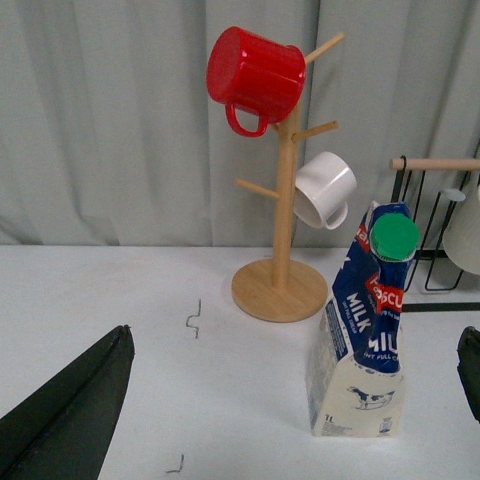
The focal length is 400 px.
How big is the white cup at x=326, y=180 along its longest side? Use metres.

0.091

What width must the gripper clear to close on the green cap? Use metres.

0.031

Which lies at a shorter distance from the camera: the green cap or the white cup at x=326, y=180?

green cap

